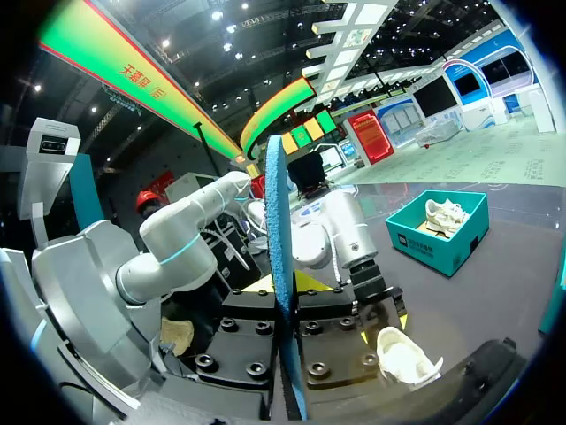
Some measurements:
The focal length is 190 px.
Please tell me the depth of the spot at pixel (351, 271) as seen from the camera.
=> About 39 centimetres
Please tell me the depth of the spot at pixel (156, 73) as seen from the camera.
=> About 332 centimetres
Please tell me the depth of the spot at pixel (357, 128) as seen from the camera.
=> About 706 centimetres
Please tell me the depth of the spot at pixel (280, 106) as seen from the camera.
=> About 699 centimetres
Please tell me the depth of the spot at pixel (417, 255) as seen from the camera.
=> About 55 centimetres
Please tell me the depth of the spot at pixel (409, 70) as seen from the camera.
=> About 608 centimetres
